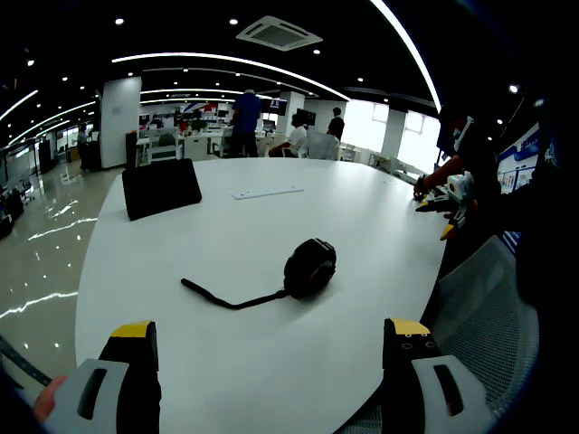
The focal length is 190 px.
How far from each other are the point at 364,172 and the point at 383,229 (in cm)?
108.3

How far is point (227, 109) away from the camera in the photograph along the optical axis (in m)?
5.78

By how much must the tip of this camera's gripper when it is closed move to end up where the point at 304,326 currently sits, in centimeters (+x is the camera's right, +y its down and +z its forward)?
(3.2, 8.3, 13.4)

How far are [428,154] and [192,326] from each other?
615.5 cm

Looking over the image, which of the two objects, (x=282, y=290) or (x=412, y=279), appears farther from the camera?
(x=412, y=279)

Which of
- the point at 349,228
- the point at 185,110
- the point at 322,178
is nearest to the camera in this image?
the point at 349,228

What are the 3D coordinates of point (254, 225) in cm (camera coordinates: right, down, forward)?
(-6.2, -0.8, 46.9)

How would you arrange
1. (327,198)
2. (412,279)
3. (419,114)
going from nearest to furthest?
(412,279) → (327,198) → (419,114)

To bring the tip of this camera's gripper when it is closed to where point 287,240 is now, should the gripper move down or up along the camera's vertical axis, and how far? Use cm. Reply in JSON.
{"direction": "up", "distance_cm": 3.3}

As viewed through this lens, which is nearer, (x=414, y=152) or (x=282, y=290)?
(x=282, y=290)

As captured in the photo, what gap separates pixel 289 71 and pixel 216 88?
3.00 m

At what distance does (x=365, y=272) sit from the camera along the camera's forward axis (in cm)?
36.7

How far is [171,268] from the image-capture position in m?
0.30

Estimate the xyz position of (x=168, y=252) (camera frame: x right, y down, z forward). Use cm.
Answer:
(-22.1, 4.7, 33.5)

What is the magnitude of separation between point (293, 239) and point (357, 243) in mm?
169

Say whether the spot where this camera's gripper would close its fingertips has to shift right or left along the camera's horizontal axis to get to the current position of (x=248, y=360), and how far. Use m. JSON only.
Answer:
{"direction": "left", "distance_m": 0.042}

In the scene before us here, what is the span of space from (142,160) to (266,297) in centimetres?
350.7

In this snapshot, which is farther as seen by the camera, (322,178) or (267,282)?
(322,178)

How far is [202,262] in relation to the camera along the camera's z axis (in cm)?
33.0

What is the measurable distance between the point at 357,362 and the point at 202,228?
40.9 centimetres

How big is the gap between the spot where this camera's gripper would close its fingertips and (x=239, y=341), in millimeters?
146

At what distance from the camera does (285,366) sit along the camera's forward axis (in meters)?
0.19

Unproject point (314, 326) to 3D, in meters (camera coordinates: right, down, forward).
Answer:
(0.050, 0.143, 0.251)

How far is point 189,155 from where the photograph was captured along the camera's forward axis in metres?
2.78

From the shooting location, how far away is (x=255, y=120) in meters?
2.68

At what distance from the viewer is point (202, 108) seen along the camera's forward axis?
5.46 meters

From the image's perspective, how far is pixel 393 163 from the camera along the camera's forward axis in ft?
13.82
